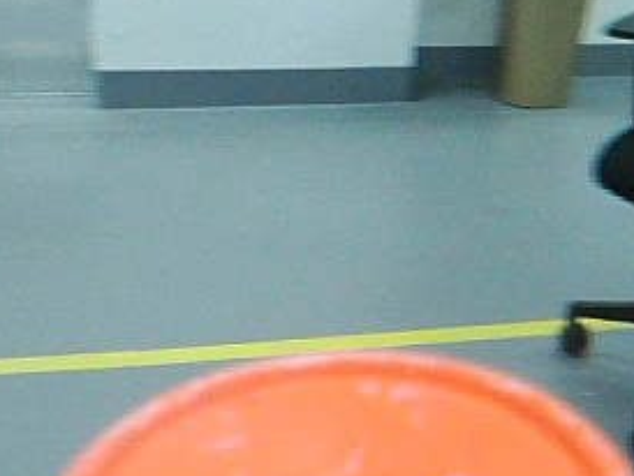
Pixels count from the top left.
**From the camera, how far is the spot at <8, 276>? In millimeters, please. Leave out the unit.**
2622

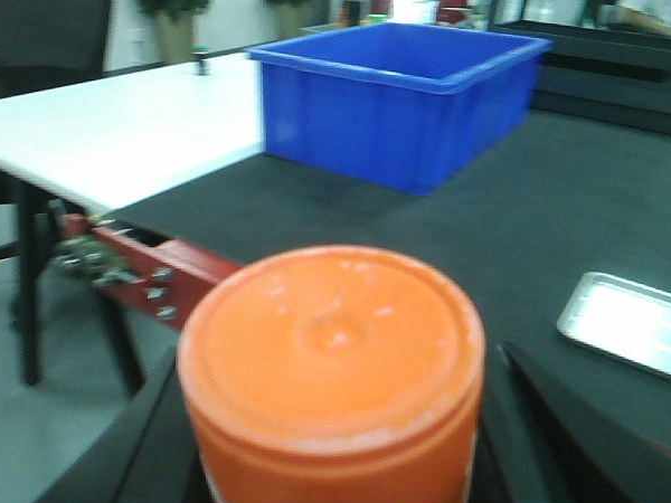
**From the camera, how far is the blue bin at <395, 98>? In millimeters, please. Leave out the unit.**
789

